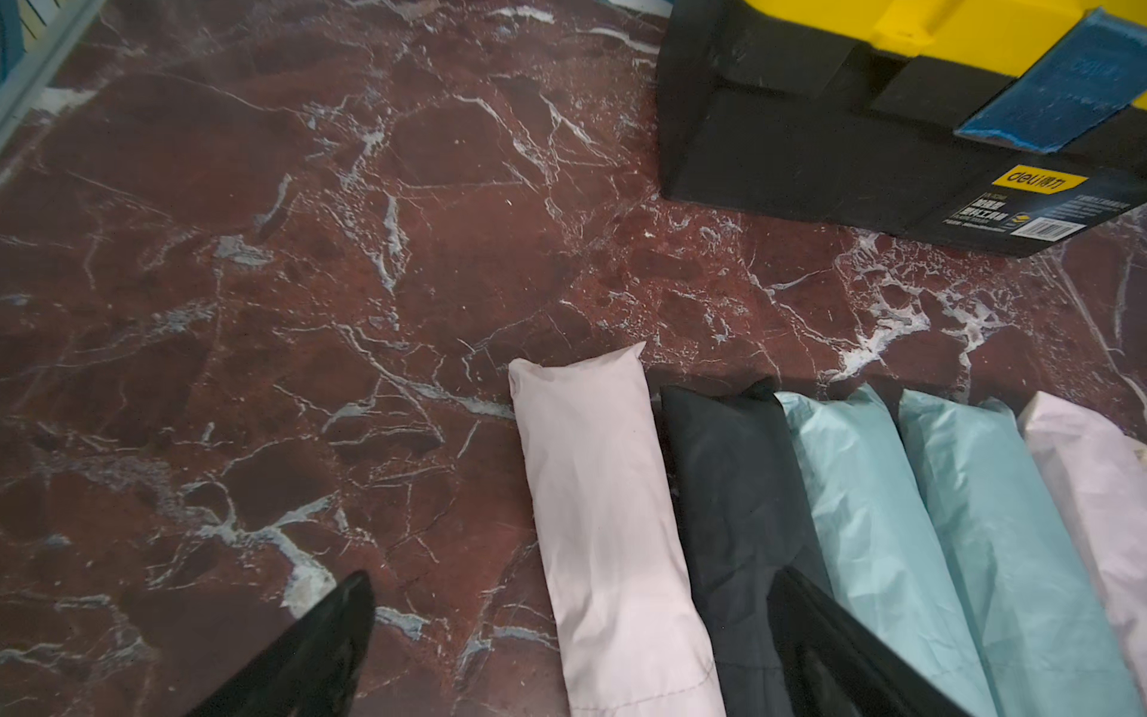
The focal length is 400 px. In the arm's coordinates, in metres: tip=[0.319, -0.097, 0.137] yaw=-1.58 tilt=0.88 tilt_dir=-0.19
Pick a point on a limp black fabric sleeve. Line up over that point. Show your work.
Limp black fabric sleeve: at (747, 516)
Spot straight below the gripper: (522, 558)
Error right in the image: about 0.105 m
Error up in the image: about 0.018 m
Image right, in the arm's axes = (cos(yaw), sin(yaw)) = (cos(-1.58), sin(-1.58)) = (-0.009, -1.000)
Image up, in the arm's axes = (-sin(yaw), cos(yaw)) = (1.000, -0.009)
Move = error right * image right + error up * image up = 0.105 * (-0.009, -1.000) + 0.018 * (1.000, -0.009) = (0.017, -0.105) m
Goal = tip + move = (0.319, -0.097) + (0.017, -0.105) = (0.336, -0.202) m
Distance to move = sqrt(0.017^2 + (-0.105)^2) = 0.106 m
Lined up before moving (within 0.02 m)? 0.106 >= 0.02, so no
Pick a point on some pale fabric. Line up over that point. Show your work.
Pale fabric: at (631, 631)
Spot straight below the gripper: (522, 558)
Error right in the image: about 0.043 m
Error up in the image: about -0.026 m
Image right, in the arm's axes = (cos(yaw), sin(yaw)) = (cos(-1.58), sin(-1.58)) = (-0.009, -1.000)
Image up, in the arm's axes = (-sin(yaw), cos(yaw)) = (1.000, -0.009)
Move = error right * image right + error up * image up = 0.043 * (-0.009, -1.000) + (-0.026) * (1.000, -0.009) = (-0.026, -0.043) m
Goal = tip + move = (0.319, -0.097) + (-0.026, -0.043) = (0.293, -0.140) m
Distance to move = sqrt((-0.026)^2 + (-0.043)^2) = 0.050 m
Lined up before moving (within 0.02 m)? 0.050 >= 0.02, so no
